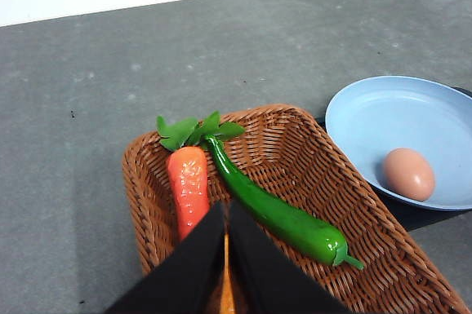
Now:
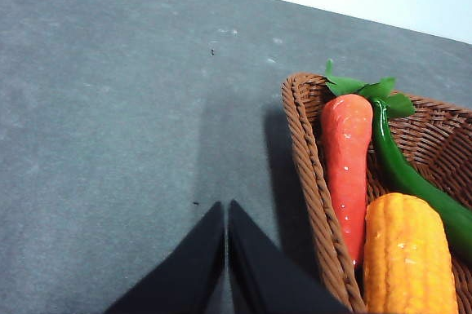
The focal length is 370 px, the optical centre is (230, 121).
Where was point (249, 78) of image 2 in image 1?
[113, 130]
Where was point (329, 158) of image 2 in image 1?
[177, 216]
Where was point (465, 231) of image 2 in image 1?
[293, 233]
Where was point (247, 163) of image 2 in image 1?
[122, 234]
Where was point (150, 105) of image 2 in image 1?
[21, 213]
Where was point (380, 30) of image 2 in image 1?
[236, 2]
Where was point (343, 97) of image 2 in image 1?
[175, 154]
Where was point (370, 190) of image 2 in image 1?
hidden
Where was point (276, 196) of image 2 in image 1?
hidden
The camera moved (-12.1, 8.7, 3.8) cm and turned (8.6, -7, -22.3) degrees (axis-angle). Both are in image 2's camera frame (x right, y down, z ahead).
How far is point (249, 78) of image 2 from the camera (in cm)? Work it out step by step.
Match in image 1: (113, 130)
Lens distortion: small
Without the rotation = (113, 130) rotated by (-8.6, 7, 22.3) degrees = (154, 148)
Shift in x = 154 - 249 = -95 px
Pixels from centre = 154 - 230 = -76 px
Depth = (focal length · move right - pixels from centre · move ahead) / shift = (370 · (-12.1) - (-76) · 3.8) / (-95) = (-4477 - (-288.8)) / (-95) = -4188.2 / (-95) = 44.1 cm
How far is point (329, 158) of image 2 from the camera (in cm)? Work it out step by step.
Match in image 1: (177, 216)
Lens distortion: small
Without the rotation = (177, 216) rotated by (-8.6, 7, 22.3) degrees = (176, 255)
Shift in x = 176 - 329 = -153 px
Pixels from centre = 176 - 230 = -54 px
Depth = (focal length · move right - pixels from centre · move ahead) / shift = (370 · (-12.1) - (-54) · 3.8) / (-153) = (-4477 - (-205.2)) / (-153) = -4271.8 / (-153) = 27.9 cm
